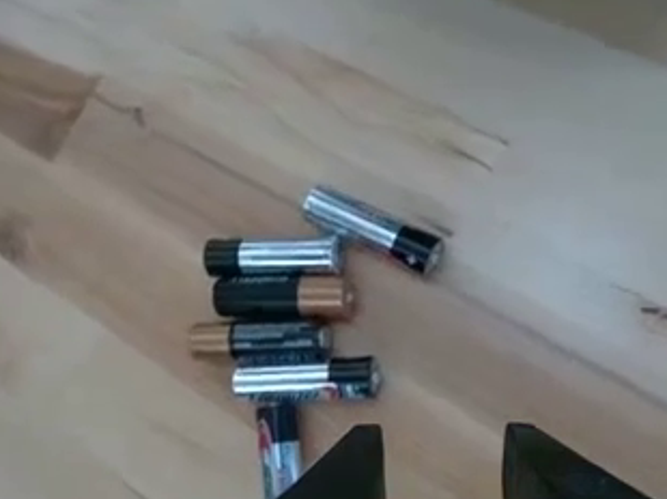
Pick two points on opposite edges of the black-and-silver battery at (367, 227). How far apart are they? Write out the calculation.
True size ≈ 5.1 cm
Edge pixels: (307, 200), (438, 259)
Apparent size = sqrt((438 - 307)^2 + (259 - 200)^2) = 144 px
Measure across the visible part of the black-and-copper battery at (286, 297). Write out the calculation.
True size ≈ 5.0 cm
Edge pixels: (214, 297), (353, 297)
Apparent size = 353 - 214 = 139 px
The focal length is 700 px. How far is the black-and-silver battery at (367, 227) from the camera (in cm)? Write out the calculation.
Depth = focal length * true size / apparent size = 700 * 5.1 / 144 = 24.8 cm
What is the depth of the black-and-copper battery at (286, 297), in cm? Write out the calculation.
Depth = focal length * true size / apparent size = 700 * 5.0 / 139 = 25.2 cm
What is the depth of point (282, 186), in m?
0.257
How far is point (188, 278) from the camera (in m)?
0.262
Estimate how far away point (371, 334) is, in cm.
24.2
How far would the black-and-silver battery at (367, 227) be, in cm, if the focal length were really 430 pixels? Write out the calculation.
Depth = focal length * true size / apparent size = 430 * 5.1 / 144 = 15.2 cm
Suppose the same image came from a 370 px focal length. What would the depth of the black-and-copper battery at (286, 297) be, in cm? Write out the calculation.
Depth = focal length * true size / apparent size = 370 * 5.0 / 139 = 13.3 cm
